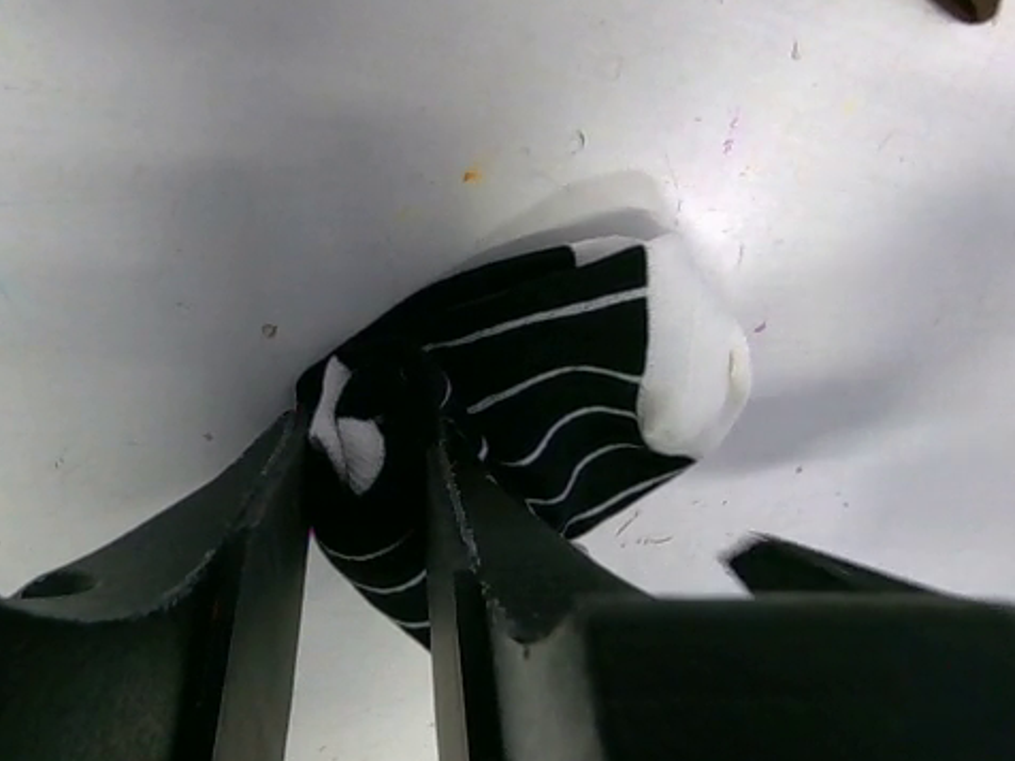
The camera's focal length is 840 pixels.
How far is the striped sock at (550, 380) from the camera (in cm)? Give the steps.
Physical size: about 8.9 cm
Opposite edges: (318, 538), (703, 278)
Size in pixels = sqrt((703 - 318)^2 + (538 - 278)^2) = 465 px
Distance = focal length * physical size / size in pixels = 840 * 8.9 / 465 = 16.1 cm
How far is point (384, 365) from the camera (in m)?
0.143
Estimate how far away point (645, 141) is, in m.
0.156
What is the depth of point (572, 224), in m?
0.159
